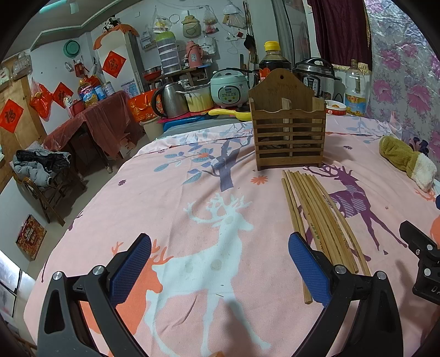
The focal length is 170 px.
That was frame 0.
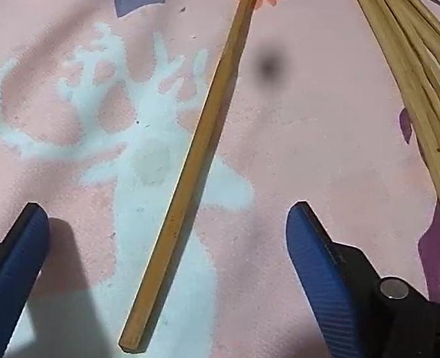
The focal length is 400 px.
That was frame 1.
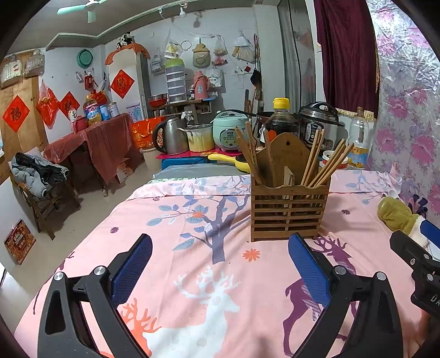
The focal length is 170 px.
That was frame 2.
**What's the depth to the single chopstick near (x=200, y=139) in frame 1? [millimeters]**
about 139 millimetres

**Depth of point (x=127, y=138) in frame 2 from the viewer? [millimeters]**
about 1739 millimetres

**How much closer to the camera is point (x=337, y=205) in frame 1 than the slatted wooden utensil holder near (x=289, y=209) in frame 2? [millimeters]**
146 millimetres

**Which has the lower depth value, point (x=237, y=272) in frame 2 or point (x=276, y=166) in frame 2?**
point (x=237, y=272) in frame 2

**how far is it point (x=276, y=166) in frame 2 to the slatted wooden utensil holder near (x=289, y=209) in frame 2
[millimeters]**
about 88 millimetres

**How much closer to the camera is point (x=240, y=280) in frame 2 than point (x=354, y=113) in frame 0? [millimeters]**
284 millimetres

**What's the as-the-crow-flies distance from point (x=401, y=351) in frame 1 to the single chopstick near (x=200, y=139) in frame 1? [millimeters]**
about 97 millimetres

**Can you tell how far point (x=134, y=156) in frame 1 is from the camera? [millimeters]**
about 133 millimetres

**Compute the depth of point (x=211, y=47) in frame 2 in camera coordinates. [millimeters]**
about 1716 millimetres

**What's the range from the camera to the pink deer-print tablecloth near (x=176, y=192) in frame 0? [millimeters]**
about 307 millimetres

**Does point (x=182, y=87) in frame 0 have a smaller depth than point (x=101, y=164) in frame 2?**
yes

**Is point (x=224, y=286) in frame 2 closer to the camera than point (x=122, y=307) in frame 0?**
no

